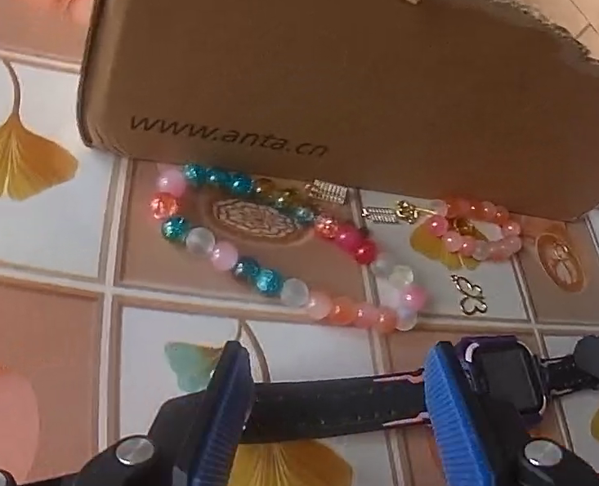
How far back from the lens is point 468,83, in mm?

168 mm

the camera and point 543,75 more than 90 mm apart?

yes

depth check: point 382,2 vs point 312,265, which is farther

point 312,265

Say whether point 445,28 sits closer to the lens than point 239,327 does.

yes

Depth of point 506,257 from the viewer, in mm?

241 mm

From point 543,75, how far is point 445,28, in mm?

53 mm

